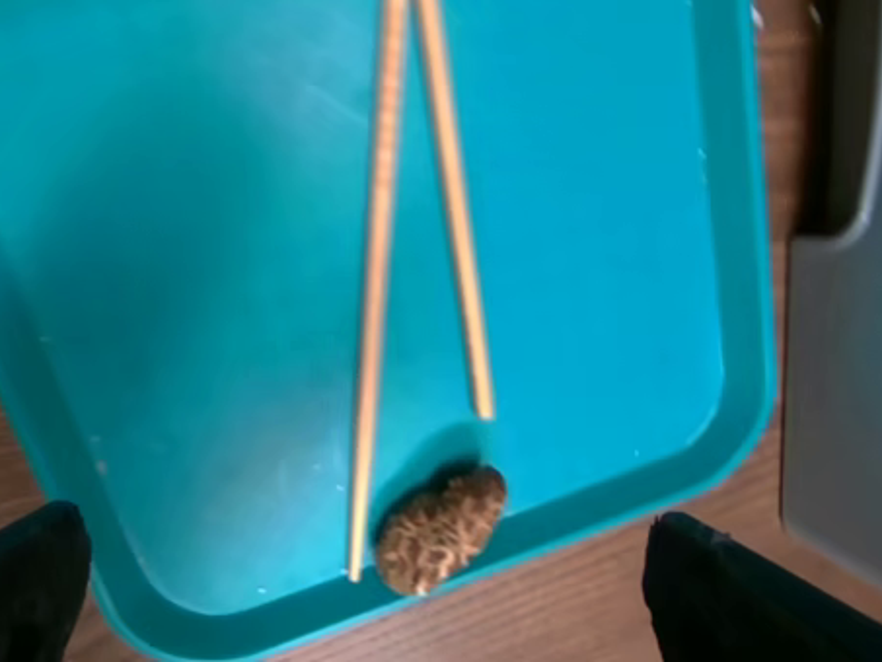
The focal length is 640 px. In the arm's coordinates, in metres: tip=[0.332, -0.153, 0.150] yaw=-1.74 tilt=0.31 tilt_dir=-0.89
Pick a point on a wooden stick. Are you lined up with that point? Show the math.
Wooden stick: at (470, 273)
Where the gripper would land: (285, 309)
Error right in the picture ≈ 0.074 m
Error up in the picture ≈ 0.014 m
Picture right, in the arm's axes = (cos(yaw), sin(yaw)) = (cos(-1.74), sin(-1.74)) = (-0.168, -0.986)
Picture up, in the arm's axes = (-sin(yaw), cos(yaw)) = (0.986, -0.168)
Move = error right × picture right + error up × picture up = 0.074 × (-0.168, -0.986) + 0.014 × (0.986, -0.168) = (0.001, -0.075) m
Target = tip + move = (0.332, -0.153) + (0.001, -0.075) = (0.333, -0.228) m
Distance to move = √(0.001² + (-0.075)²) = 0.075 m
Lined up (within 0.02 m)? 0.075 ≥ 0.02, so no
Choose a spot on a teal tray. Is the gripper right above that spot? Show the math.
Teal tray: at (119, 104)
Where the gripper would land: (285, 309)
Error right in the picture ≈ -0.054 m
Error up in the picture ≈ 0.074 m
Picture right, in the arm's axes = (cos(yaw), sin(yaw)) = (cos(-1.74), sin(-1.74)) = (-0.168, -0.986)
Picture up, in the arm's axes = (-sin(yaw), cos(yaw)) = (0.986, -0.168)
Move = error right × picture right + error up × picture up = -0.054 × (-0.168, -0.986) + 0.074 × (0.986, -0.168) = (0.082, 0.041) m
Target = tip + move = (0.332, -0.153) + (0.082, 0.041) = (0.414, -0.112) m
Distance to move = √(0.082² + 0.041²) = 0.092 m
Lined up (within 0.02 m)? 0.092 ≥ 0.02, so no
